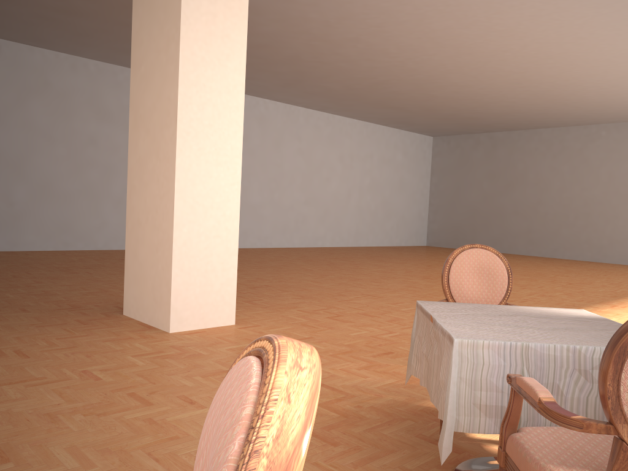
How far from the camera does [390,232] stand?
18.6m

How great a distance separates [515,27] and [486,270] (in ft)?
21.8

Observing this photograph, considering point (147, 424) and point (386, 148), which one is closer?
point (147, 424)

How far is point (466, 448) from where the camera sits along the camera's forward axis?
2.54 m

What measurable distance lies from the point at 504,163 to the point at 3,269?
1500 centimetres

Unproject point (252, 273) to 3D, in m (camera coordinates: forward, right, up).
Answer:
(8.97, -1.02, -0.51)

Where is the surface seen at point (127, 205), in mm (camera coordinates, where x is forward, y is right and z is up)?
(5092, -1749, 341)

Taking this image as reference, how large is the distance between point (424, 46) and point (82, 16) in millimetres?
5660

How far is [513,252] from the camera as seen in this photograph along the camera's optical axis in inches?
696

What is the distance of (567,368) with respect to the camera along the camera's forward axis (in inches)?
69.1

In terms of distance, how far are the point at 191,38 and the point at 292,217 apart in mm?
11124

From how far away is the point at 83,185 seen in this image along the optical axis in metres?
11.5

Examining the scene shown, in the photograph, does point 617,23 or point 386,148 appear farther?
point 386,148

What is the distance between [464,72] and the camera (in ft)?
35.9

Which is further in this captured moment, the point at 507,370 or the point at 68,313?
the point at 68,313

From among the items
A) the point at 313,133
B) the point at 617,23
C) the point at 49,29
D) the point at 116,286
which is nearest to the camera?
the point at 116,286

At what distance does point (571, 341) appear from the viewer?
1820mm

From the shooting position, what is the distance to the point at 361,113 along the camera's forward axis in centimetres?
1591

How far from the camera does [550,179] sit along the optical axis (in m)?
16.8

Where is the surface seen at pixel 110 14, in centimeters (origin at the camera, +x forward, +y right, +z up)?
(856, -320, 359)

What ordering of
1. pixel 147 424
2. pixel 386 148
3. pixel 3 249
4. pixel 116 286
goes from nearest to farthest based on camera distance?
pixel 147 424 → pixel 116 286 → pixel 3 249 → pixel 386 148

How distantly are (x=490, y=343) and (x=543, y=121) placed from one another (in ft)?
51.9

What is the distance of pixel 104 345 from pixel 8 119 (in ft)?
27.1
